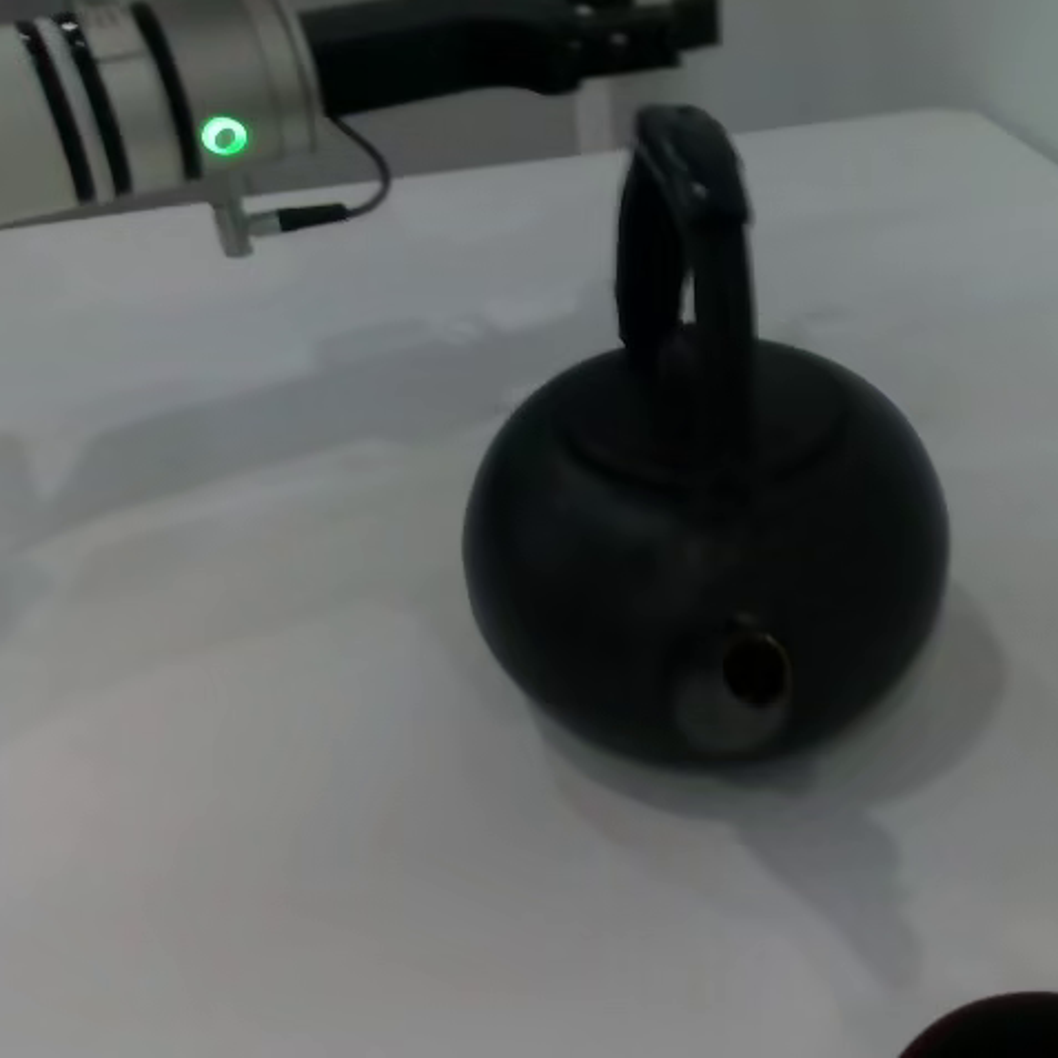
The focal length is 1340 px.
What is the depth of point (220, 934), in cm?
32.4
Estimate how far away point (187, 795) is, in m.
0.361
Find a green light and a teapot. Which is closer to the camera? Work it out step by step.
Green light: pixel (211, 140), depth: about 39.5 cm
Teapot: pixel (702, 562), depth: about 30.9 cm
Compare the depths: 30.9 < 39.5
Closer to the camera: teapot
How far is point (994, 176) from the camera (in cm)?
67.9
